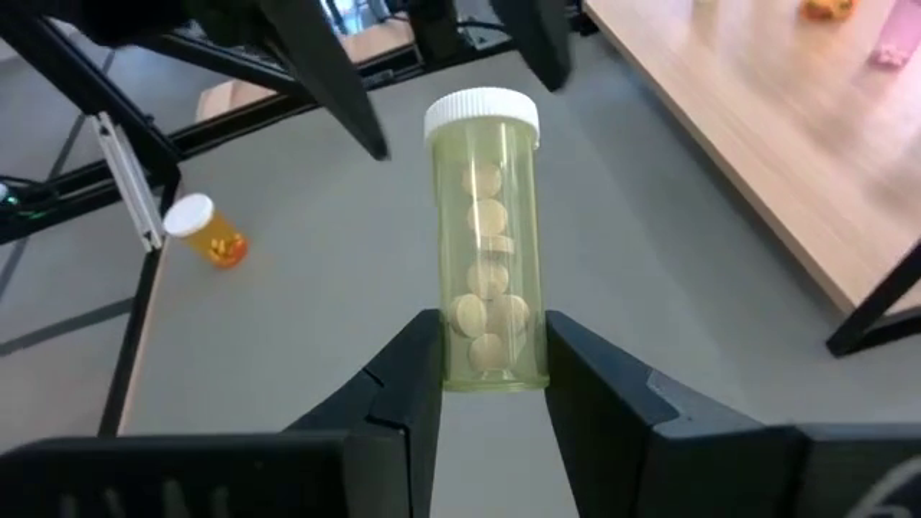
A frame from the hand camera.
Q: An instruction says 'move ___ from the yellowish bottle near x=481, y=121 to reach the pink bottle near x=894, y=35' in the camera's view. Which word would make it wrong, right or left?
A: left
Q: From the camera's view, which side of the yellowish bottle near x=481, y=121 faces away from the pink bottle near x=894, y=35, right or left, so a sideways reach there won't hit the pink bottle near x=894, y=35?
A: left
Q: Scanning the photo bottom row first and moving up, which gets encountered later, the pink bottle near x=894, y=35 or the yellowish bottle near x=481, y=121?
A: the pink bottle
